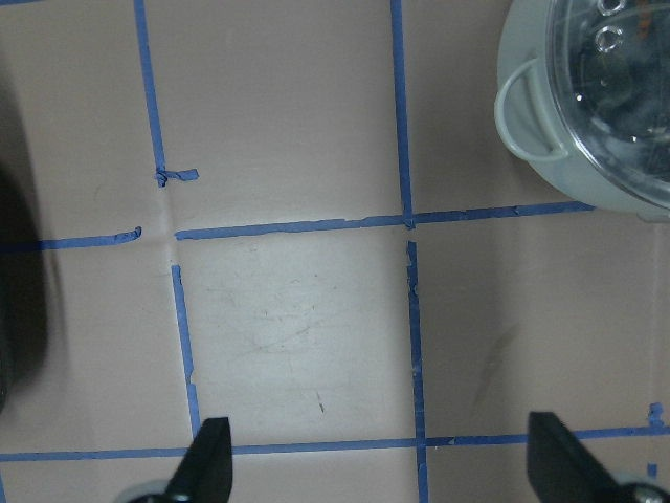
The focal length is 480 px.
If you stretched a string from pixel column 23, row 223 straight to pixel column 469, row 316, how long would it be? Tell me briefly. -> About 463 mm apart.
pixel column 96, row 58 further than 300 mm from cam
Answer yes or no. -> yes
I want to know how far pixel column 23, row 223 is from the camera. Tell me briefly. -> Roughly 493 mm.
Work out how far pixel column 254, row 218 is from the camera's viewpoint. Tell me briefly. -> The depth is 480 mm.
